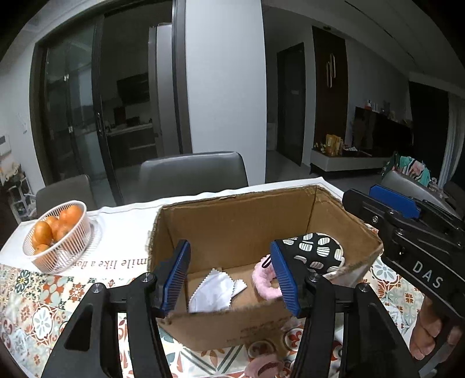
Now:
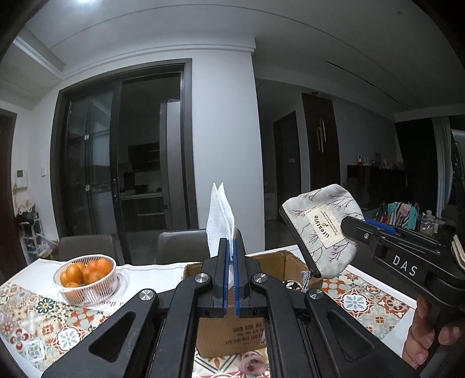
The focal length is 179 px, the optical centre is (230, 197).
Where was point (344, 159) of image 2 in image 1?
[353, 99]
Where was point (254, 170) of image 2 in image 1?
[257, 93]
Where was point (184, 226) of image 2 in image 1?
[177, 155]
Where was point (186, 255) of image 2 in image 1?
[174, 188]
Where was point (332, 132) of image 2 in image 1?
[342, 70]
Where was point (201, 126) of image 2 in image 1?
[196, 46]
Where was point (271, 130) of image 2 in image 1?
[275, 59]
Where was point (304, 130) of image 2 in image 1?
[312, 62]
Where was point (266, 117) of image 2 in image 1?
[270, 46]
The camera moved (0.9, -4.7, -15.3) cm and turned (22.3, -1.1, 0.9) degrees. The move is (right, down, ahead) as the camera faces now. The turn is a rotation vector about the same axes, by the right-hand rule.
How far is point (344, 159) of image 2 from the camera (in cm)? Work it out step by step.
In image 1: (353, 99)
Lens distortion: too large to triangulate
Estimated depth ≈ 259.4 cm
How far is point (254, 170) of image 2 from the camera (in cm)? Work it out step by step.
In image 1: (257, 93)
Lens distortion: too large to triangulate
Estimated depth ≈ 153.2 cm
